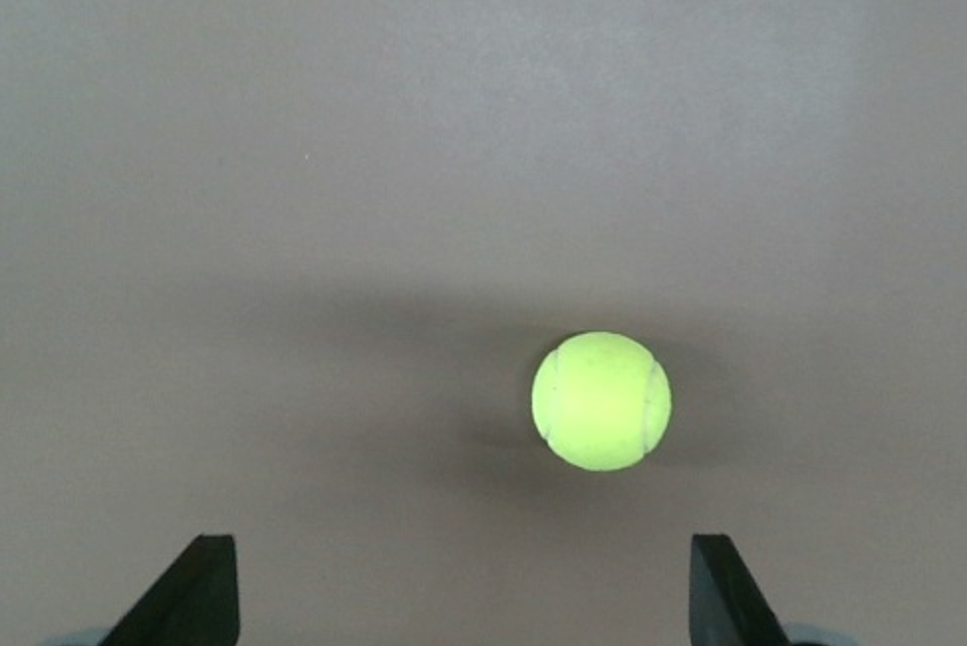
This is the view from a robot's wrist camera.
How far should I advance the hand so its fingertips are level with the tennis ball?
18.7 centimeters

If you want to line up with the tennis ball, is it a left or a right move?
Right

